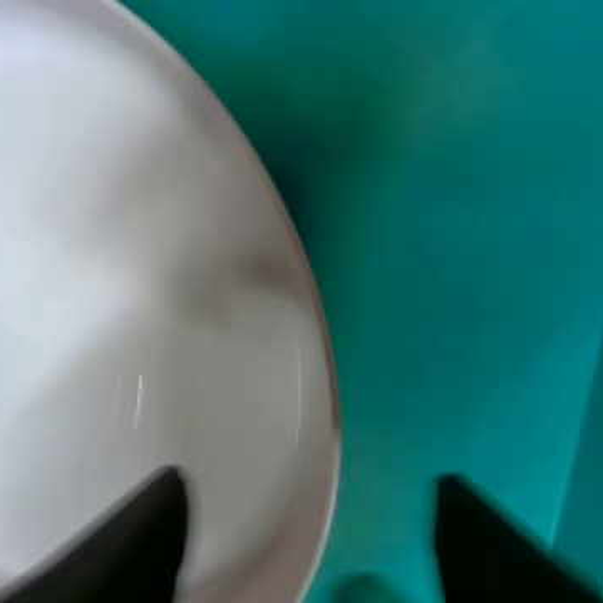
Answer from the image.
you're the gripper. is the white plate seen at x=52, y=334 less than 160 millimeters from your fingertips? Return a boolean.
True
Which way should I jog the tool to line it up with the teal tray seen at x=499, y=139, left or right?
Right
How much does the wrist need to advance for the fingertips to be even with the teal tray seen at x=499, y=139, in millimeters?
81 millimeters
